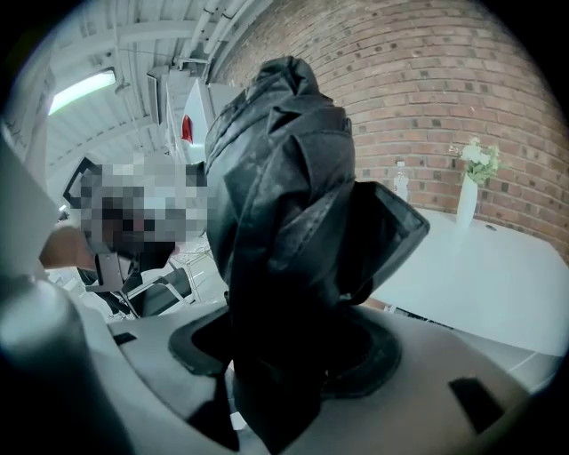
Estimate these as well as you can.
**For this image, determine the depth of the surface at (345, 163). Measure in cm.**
Around 7.2cm

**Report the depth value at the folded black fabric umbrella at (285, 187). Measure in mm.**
Around 63mm

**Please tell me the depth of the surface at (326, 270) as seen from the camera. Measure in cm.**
Around 7.5cm

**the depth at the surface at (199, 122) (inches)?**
Around 18.0in

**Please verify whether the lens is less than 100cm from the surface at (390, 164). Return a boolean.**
True

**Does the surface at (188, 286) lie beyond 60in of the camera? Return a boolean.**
False

